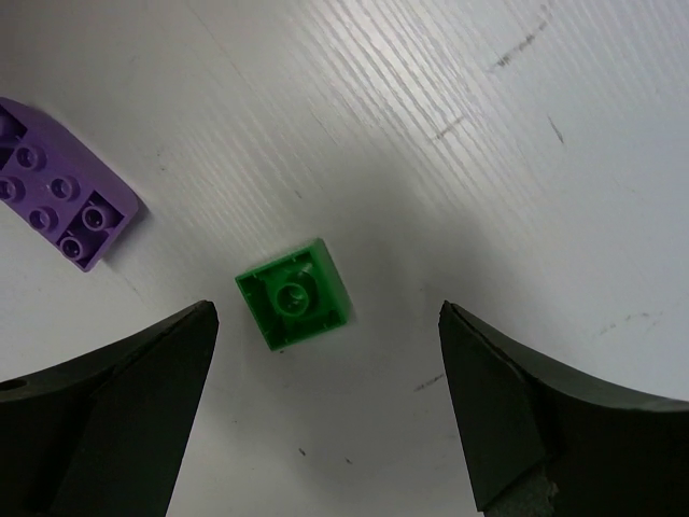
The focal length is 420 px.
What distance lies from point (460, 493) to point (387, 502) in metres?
0.035

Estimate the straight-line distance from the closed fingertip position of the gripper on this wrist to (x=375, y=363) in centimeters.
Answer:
4.6

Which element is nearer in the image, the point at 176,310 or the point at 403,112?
the point at 403,112

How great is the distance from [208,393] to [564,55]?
0.199m

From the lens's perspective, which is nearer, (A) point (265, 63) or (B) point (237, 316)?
(A) point (265, 63)

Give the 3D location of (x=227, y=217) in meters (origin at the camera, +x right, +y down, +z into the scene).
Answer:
(-0.048, -0.020, 0.172)

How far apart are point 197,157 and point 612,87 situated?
15.5 centimetres

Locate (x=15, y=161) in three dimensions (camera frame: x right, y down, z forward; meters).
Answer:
(-0.119, -0.038, 0.151)

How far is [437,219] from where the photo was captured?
0.538ft

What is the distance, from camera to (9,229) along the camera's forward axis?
7.20 inches

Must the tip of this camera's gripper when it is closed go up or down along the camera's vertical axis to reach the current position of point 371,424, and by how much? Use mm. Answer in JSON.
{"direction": "down", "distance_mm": 56}

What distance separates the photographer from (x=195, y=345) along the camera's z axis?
12.8cm

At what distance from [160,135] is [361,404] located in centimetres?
14.1

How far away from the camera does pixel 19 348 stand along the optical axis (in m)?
0.198

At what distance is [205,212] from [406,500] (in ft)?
0.528

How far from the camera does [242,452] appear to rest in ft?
0.659

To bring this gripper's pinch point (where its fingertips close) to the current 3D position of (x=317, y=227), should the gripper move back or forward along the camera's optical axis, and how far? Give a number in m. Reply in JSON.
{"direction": "forward", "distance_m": 0.020}

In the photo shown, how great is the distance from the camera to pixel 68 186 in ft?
0.510

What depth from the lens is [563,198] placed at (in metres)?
0.158

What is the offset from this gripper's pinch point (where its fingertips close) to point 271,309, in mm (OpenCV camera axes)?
(-22, 0, 12)

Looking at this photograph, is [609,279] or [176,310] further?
[176,310]

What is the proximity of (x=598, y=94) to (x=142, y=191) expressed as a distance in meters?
0.177

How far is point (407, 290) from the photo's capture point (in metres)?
0.172

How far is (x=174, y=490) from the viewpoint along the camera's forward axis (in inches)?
8.30

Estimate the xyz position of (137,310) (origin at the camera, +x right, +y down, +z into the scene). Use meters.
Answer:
(-0.092, 0.020, 0.187)
